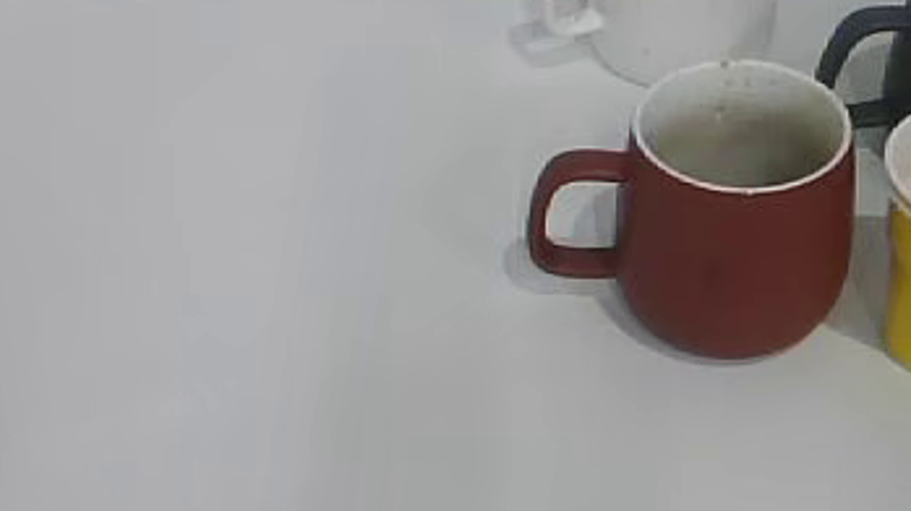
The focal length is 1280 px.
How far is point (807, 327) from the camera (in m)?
0.475
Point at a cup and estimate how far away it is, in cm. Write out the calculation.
Pixel: (734, 269)
Endpoints: (639, 319), (787, 68)
Span in pixels = sqrt((787 - 639)^2 + (319 - 68)^2) = 291 px
Actual span: about 10.8 cm
Distance = focal length * actual span / span in pixels = 1280 * 10.8 / 291 = 47.5 cm
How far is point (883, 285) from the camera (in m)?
0.505
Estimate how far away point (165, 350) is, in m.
0.486
